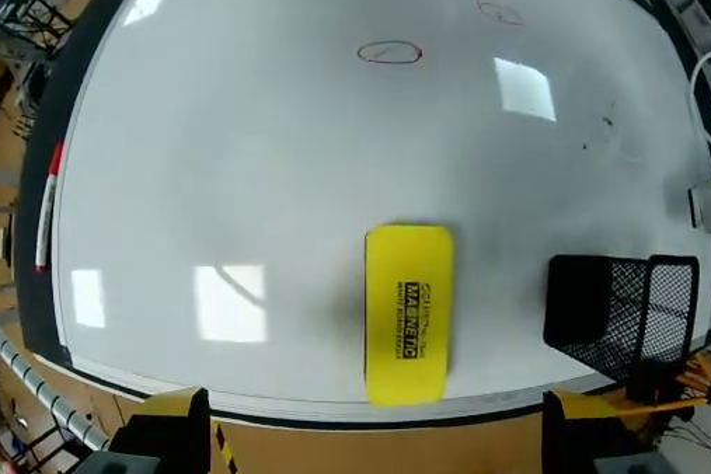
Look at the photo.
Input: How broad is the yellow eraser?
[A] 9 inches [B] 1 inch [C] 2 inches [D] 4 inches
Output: C
